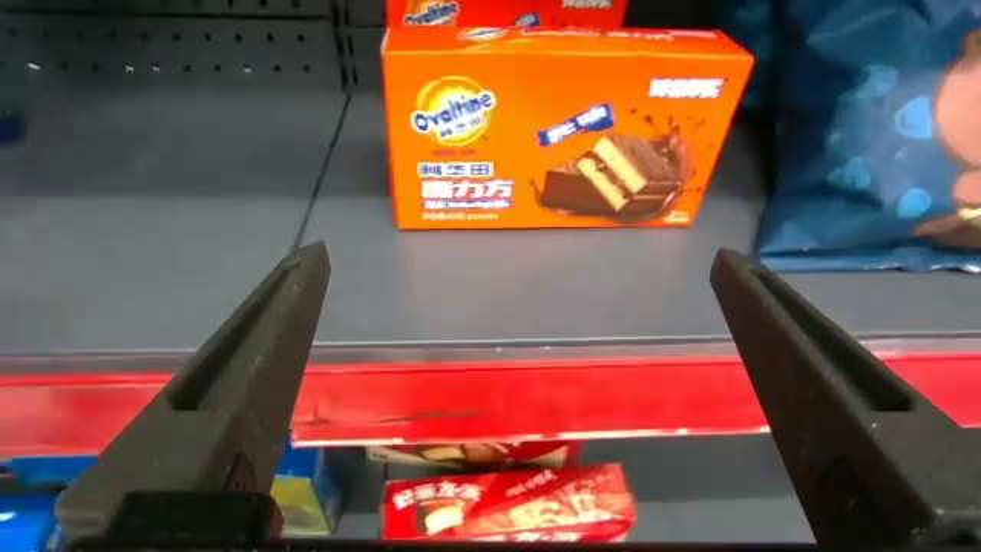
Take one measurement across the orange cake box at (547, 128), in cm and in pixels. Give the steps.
Physical span ≈ 17.6 cm
Opposite edges: (388, 128), (727, 128)
Apparent span = 727 - 388 = 339 px
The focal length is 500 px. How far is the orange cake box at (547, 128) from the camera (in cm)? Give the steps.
Distance from the camera = focal length · physical span / apparent span = 500 · 17.6 / 339 = 26.0 cm
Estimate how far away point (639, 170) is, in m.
0.28
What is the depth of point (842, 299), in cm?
26.3
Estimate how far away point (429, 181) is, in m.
0.27
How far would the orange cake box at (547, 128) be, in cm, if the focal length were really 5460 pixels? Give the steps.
Distance from the camera = focal length · physical span / apparent span = 5460 · 17.6 / 339 = 283.5 cm
